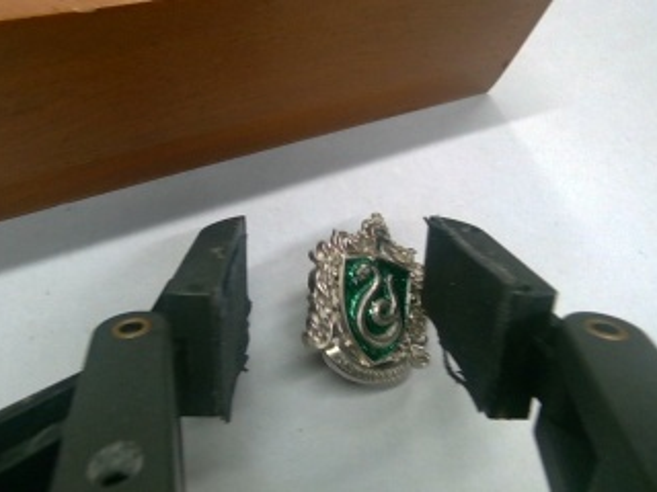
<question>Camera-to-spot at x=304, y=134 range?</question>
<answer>about 0.136 metres</answer>
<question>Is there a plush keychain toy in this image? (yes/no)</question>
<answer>no</answer>
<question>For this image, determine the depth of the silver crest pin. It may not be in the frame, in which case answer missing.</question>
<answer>about 0.108 metres</answer>
